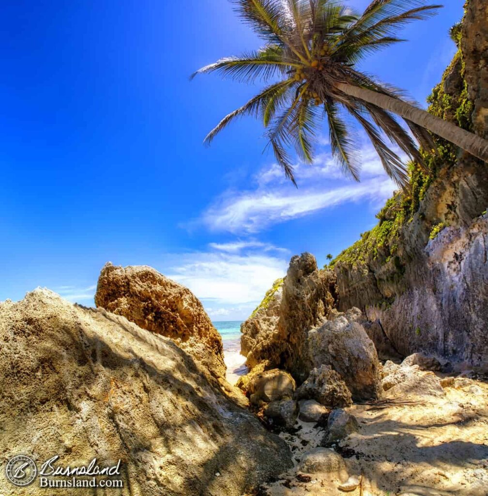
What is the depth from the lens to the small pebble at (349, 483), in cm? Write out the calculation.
Opposite edges: (340, 490), (358, 476)
Physical span across the line of sight ≈ 24.0 cm
Span in pixels = √((358 − 340)² + (490 − 476)²) = 23 px
Focal length ≈ 290 px
Distance from the camera = focal length × physical span / span in pixels = 290 × 24.0 / 23 = 302.6 cm
